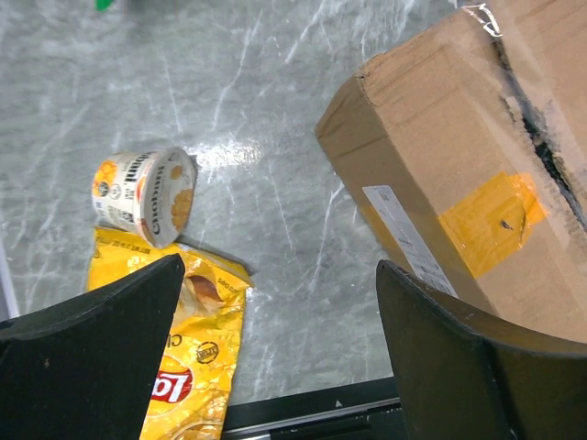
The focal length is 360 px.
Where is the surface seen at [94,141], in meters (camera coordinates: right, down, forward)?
(-0.201, -0.082, 0.362)

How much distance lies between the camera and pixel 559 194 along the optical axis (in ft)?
0.729

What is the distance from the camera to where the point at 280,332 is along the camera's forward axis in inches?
15.80

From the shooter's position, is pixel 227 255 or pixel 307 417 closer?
pixel 227 255

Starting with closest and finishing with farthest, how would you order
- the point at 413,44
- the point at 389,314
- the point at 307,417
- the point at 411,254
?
1. the point at 389,314
2. the point at 413,44
3. the point at 411,254
4. the point at 307,417

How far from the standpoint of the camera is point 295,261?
395 mm

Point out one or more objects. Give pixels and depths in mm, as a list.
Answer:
- white label (404, 238): 300 mm

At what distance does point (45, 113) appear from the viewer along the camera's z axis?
35.5 cm

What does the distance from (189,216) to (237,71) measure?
160 millimetres

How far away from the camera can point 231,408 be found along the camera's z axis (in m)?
0.406

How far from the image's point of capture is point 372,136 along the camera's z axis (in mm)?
232

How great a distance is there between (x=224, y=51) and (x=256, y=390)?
0.369 m

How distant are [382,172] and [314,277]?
0.177 metres

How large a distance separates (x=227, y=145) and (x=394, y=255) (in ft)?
0.683

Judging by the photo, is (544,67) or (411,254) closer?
(544,67)

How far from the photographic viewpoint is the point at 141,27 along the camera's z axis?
1.170 ft

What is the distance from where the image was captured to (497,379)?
0.061 metres

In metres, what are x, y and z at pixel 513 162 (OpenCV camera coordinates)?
(0.135, -0.036, 0.217)
